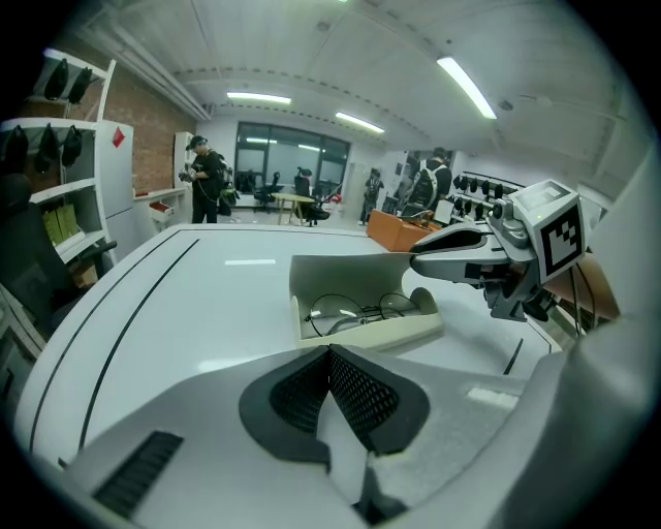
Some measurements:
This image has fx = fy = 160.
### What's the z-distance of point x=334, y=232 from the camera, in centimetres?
44.1cm

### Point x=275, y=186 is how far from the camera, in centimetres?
409.4cm

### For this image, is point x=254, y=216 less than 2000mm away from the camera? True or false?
False

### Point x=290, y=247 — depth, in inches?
12.0in

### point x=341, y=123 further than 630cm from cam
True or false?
False

